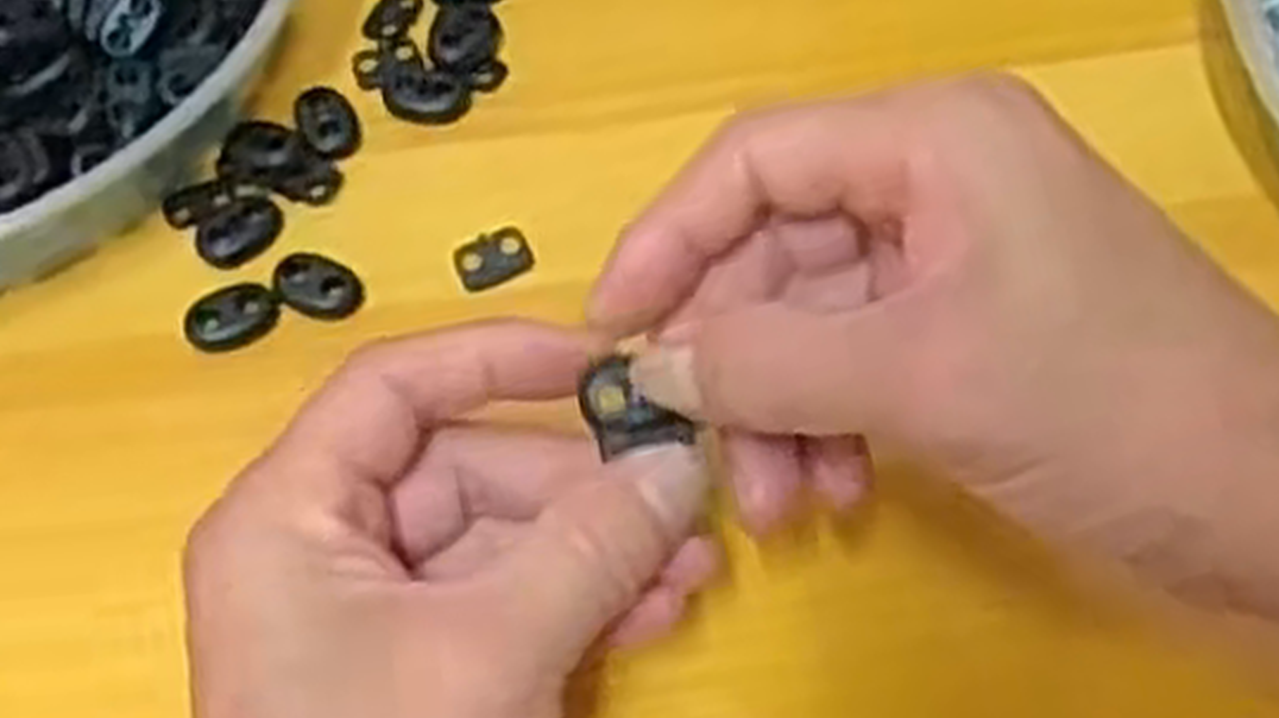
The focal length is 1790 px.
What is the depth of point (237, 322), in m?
0.42
